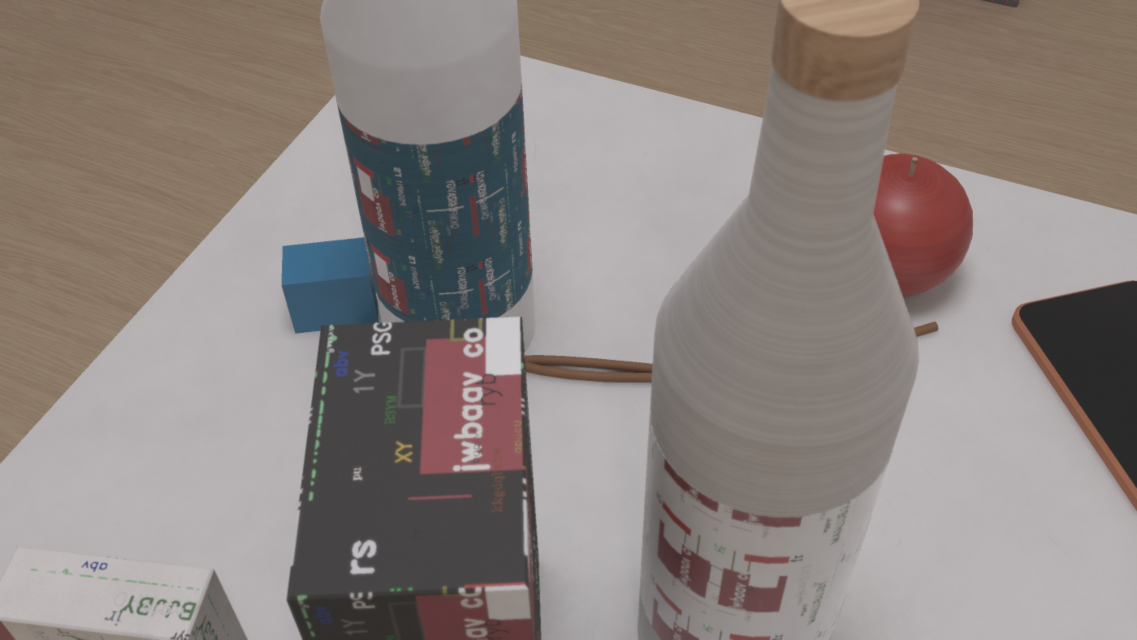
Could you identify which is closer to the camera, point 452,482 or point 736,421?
point 736,421

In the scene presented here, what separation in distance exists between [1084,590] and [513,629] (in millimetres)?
277

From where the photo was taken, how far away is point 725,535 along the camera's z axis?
0.361m

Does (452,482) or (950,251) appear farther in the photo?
(950,251)

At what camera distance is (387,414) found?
0.365 meters

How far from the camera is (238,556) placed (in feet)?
1.681

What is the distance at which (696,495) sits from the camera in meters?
0.356

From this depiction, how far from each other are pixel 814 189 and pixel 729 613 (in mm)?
171

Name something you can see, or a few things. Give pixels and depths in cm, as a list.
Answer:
- box (417,486): 34.7 cm

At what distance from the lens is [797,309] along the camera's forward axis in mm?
303

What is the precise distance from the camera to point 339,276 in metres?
0.573

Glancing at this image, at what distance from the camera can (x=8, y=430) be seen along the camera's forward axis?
134.7cm

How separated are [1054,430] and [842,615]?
14.5 cm

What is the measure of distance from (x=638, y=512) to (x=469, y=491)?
19.1cm

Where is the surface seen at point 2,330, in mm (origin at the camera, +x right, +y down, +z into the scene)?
(-688, 12, 1447)

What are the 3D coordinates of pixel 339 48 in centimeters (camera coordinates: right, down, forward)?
(-8.5, -10.1, 44.2)

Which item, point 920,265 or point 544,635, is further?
point 920,265

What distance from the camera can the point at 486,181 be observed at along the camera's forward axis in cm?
48.5
